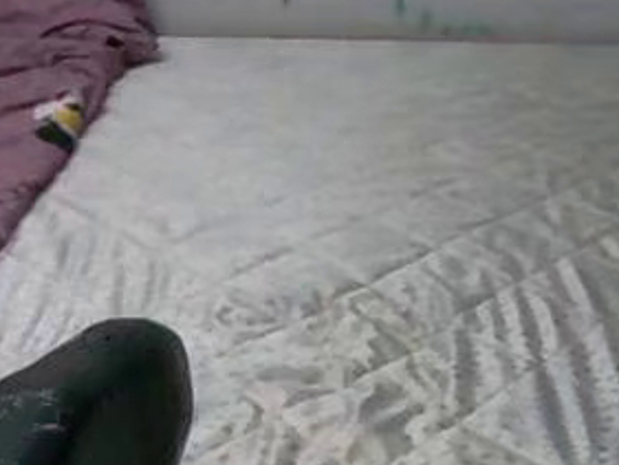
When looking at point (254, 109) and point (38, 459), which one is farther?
point (254, 109)

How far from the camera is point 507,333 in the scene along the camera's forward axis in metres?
0.724

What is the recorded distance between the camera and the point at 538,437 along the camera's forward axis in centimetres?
60.6

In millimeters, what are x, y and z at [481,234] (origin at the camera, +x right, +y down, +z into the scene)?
(170, 2, 879)

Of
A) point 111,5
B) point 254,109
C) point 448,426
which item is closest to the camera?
point 448,426

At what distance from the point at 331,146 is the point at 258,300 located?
34.7 centimetres

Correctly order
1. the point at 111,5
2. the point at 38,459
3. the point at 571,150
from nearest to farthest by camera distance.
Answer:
the point at 38,459, the point at 571,150, the point at 111,5

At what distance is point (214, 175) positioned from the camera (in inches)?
40.10

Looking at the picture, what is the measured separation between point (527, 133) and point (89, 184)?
52.6 cm

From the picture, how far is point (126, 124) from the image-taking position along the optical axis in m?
1.160

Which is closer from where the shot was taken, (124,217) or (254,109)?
(124,217)

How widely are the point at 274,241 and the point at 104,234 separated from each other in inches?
6.53

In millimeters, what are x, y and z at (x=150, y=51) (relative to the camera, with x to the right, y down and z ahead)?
(-226, -259, 1362)

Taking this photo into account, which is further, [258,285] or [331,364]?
[258,285]

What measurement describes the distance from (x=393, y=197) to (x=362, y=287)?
0.186 meters

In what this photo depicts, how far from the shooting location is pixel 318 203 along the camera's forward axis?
949 millimetres

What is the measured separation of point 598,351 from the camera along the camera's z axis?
697 mm

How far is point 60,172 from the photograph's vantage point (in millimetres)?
1034

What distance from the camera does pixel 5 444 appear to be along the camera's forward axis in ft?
0.233

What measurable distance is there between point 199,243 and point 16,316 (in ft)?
0.597

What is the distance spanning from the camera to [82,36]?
131.4cm

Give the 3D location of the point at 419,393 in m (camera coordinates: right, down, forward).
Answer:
(0.082, 0.120, 0.659)

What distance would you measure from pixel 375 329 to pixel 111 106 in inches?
24.31
